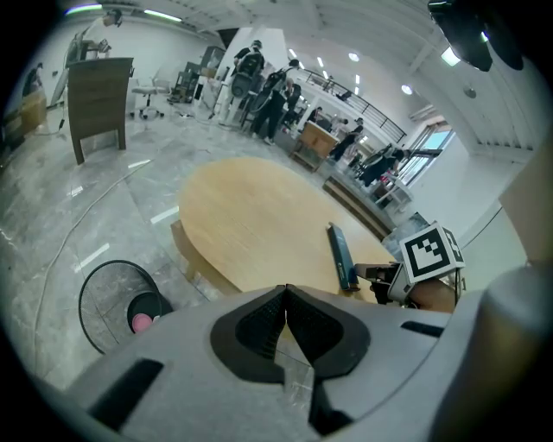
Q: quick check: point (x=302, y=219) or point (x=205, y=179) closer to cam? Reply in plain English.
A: When point (x=302, y=219) and point (x=205, y=179) are compared by distance to the camera, the closer is point (x=205, y=179).
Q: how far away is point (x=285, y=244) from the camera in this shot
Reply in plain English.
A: Measured from the camera, point (x=285, y=244) is 246 mm away.
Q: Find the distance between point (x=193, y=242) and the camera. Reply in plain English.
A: From where the picture was taken, point (x=193, y=242) is about 163 mm away.
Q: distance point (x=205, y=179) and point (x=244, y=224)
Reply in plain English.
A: The estimated distance from point (x=244, y=224) to point (x=205, y=179) is 141 mm.
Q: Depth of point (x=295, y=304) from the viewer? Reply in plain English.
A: Point (x=295, y=304) is at a depth of 84 mm.
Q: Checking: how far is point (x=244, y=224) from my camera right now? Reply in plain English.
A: The distance between the lens and point (x=244, y=224) is 231 mm.
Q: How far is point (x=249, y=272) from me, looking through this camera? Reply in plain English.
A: The camera is separated from point (x=249, y=272) by 177 mm.
